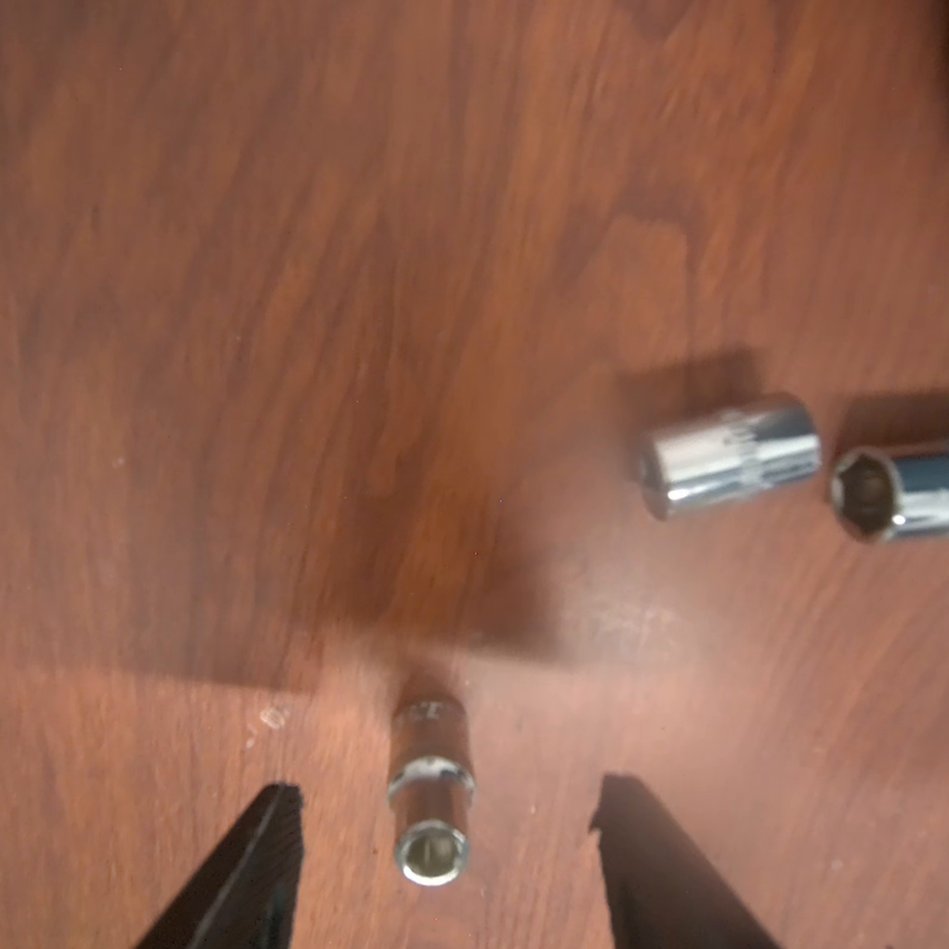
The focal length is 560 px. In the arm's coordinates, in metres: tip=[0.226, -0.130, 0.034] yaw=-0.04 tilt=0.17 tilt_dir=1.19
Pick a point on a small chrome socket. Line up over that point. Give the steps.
Small chrome socket: at (432, 789)
Spot straight below the gripper: (455, 728)
Offset right in the image ≈ -0.005 m
Offset up in the image ≈ -0.004 m
Image right, in the arm's axes = (cos(yaw), sin(yaw)) = (cos(-0.04), sin(-0.04)) = (0.999, -0.040)
Image up, in the arm's axes = (-sin(yaw), cos(yaw)) = (0.040, 0.999)
Move = offset right × image right + offset up × image up = -0.005 × (0.999, -0.040) + (-0.004) × (0.040, 0.999) = (-0.005, -0.004) m
New position = tip + move = (0.226, -0.130) + (-0.005, -0.004) = (0.221, -0.134) m
Length of the move = √((-0.005)² + (-0.004)²) = 0.006 m
Lined up before moving (within 0.02 m)? 0.006 < 0.02, so yes
